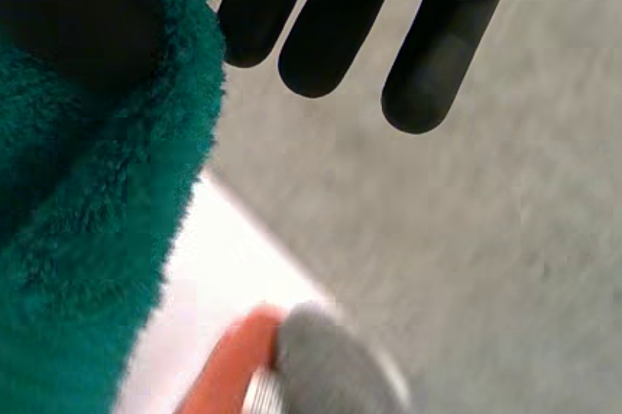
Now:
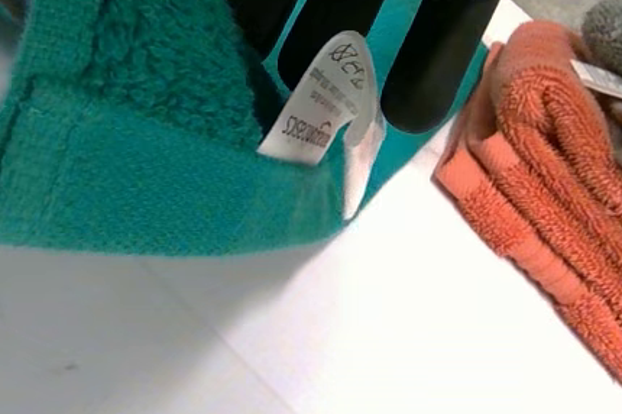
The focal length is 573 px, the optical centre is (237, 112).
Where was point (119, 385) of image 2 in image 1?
out of view
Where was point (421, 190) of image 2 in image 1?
out of view
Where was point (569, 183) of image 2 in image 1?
out of view
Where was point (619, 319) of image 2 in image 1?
out of view
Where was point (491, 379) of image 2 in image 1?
out of view
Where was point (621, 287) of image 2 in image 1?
out of view
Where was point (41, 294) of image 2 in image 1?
out of view
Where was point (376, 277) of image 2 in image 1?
out of view
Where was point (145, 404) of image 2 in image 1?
out of view
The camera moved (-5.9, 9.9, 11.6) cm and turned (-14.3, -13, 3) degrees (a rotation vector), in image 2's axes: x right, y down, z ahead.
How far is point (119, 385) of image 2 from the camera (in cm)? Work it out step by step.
Same point in image 1: out of view, so can't triangulate
Depth ~ 12.4 cm
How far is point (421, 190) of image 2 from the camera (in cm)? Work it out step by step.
Same point in image 1: out of view, so can't triangulate
Depth ~ 23.4 cm
